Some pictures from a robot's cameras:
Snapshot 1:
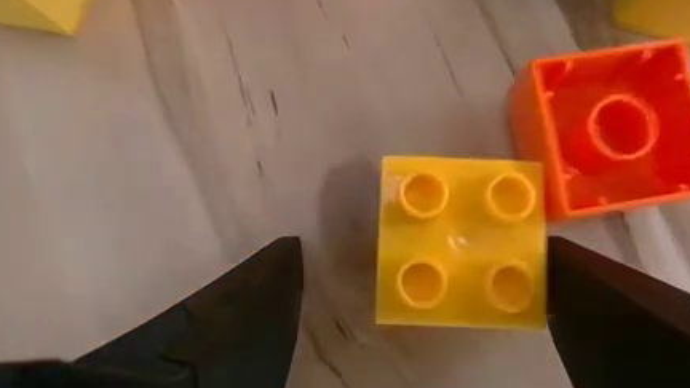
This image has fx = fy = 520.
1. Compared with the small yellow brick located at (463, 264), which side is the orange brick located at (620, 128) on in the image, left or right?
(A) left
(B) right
(B) right
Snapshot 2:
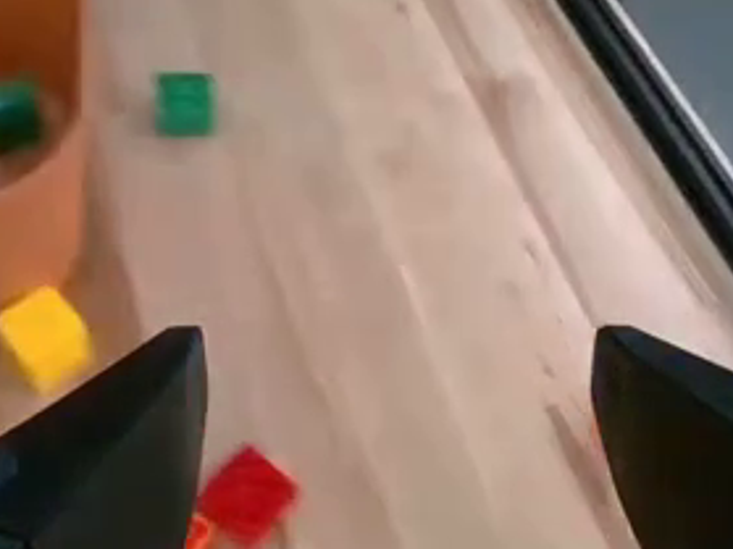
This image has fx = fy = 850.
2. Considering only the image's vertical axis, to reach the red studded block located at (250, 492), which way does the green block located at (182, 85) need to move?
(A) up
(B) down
(B) down
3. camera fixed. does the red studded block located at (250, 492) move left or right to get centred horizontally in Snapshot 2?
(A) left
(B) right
(B) right
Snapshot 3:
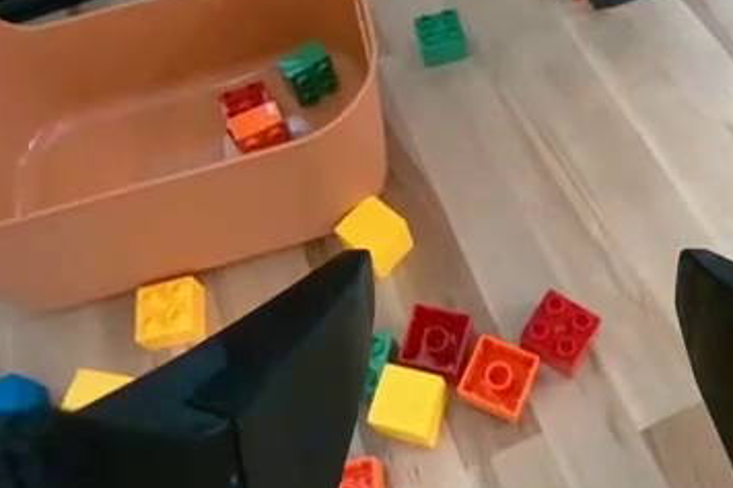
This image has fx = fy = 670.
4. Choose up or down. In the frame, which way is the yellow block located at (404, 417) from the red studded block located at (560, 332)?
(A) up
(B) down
(B) down
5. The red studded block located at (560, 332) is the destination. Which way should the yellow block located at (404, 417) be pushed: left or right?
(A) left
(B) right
(B) right
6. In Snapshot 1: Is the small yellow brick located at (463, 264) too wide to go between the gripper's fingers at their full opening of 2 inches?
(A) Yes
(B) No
(B) No
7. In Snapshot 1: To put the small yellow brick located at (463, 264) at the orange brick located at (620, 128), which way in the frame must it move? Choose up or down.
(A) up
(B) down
(A) up
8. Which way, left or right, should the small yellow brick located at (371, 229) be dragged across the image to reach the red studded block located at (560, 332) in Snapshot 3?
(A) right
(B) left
(A) right
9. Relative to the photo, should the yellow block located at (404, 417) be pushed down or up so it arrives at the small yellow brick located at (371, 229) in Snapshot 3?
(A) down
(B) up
(B) up
